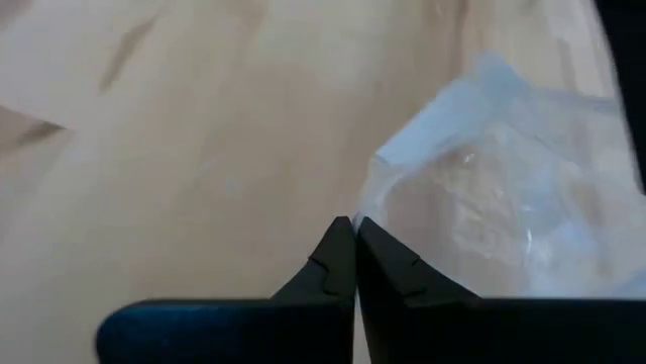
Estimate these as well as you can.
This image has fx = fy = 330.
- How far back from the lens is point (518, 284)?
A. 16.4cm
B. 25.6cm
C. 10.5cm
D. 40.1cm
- A. 16.4cm
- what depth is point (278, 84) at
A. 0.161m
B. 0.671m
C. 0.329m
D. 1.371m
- A. 0.161m
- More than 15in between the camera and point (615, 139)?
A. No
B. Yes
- A. No
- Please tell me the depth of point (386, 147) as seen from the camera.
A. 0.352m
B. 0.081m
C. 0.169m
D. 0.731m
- C. 0.169m
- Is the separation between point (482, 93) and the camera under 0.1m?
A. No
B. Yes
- A. No
